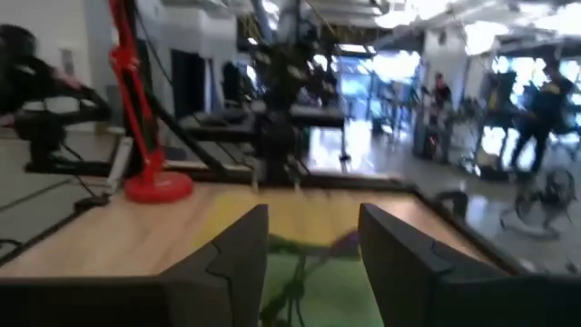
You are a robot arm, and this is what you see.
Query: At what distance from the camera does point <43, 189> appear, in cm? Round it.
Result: 65 cm from the camera.
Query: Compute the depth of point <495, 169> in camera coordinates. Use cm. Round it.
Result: 423 cm, roughly.
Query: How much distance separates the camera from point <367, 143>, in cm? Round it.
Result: Approximately 527 cm.
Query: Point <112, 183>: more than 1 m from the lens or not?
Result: No.
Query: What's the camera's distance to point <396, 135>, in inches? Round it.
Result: About 209 in from the camera.
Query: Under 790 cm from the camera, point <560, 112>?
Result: Yes.
